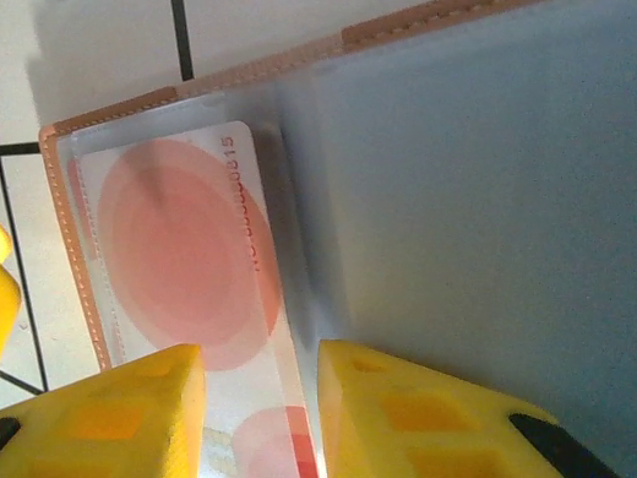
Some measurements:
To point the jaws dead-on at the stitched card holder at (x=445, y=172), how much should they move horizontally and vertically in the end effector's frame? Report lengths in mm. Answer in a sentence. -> The sideways and vertical offset from the gripper's axis to the stitched card holder at (x=445, y=172) is 31 mm to the right and 39 mm up.
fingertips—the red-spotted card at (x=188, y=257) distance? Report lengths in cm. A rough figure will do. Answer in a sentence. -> The red-spotted card at (x=188, y=257) lies roughly 3 cm from the fingertips.
